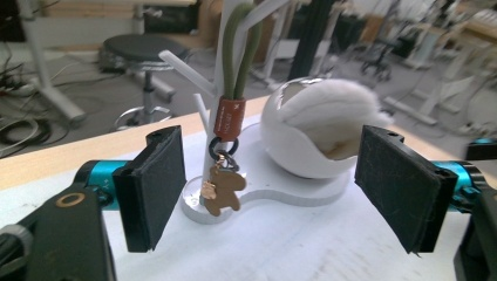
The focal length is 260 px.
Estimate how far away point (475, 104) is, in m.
2.520
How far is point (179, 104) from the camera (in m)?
1.688
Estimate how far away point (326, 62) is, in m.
3.236
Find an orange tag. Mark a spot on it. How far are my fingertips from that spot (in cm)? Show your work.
Where the fingertips would meet: pixel (270, 157), depth ~ 11.4 cm
Orange tag: pixel (230, 110), depth ~ 19.3 cm
Forward = object depth - fingertip depth = 19.3 - 11.4 = 7.9 cm
Right of the fingertips ~ -2.4 cm
Down from the fingertips ~ -3.0 cm
Total distance = sqrt(forward**2 + right**2 + down**2) = sqrt(7.9**2 + (-2.4)**2 + (-3.0)**2) = 8.8 cm
